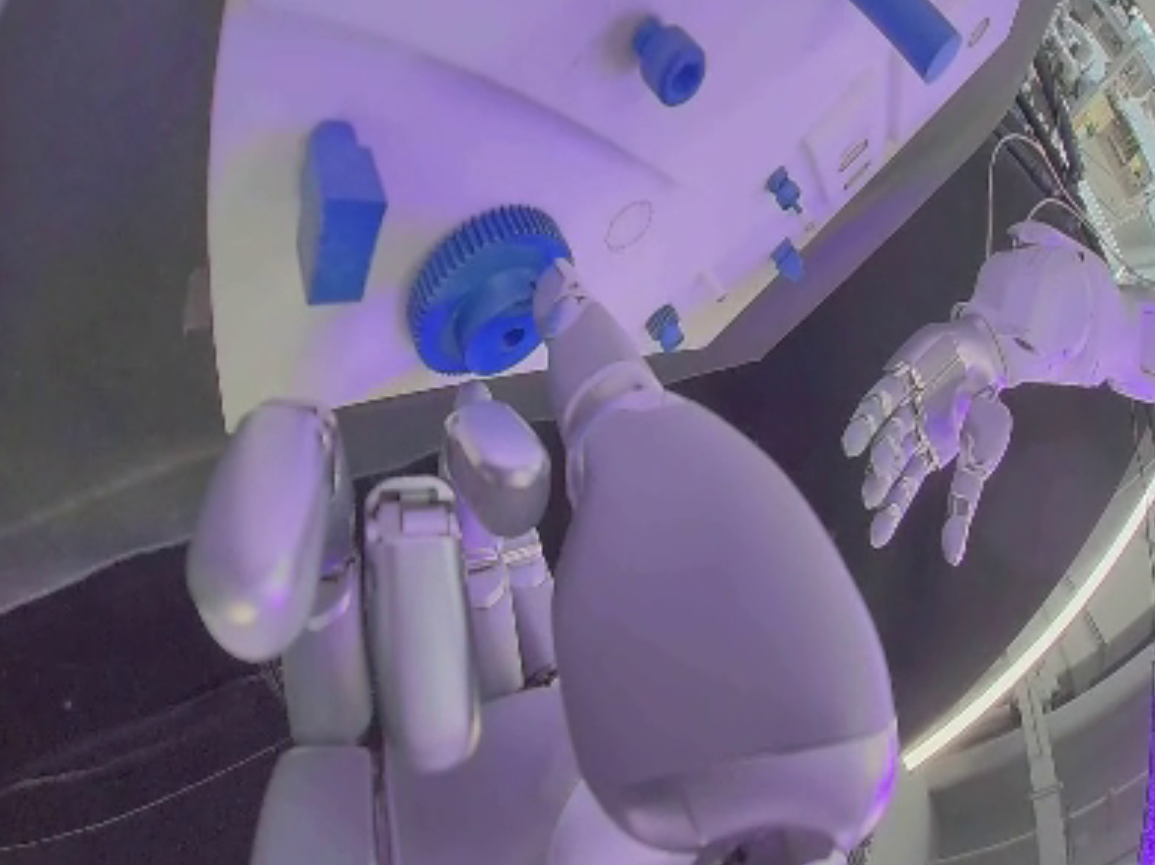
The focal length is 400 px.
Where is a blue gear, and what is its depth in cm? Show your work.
Pixel: (484, 288)
Opposite edges: (454, 374), (512, 206)
Span in the image = √((512 - 454)² + (374 - 206)²) = 178 px
True span ≈ 5.5 cm
Depth = focal length × true span / span in the image = 400 × 5.5 / 178 = 12.4 cm
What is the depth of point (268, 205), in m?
0.064
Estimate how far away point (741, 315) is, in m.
0.399
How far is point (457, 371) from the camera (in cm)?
14.5
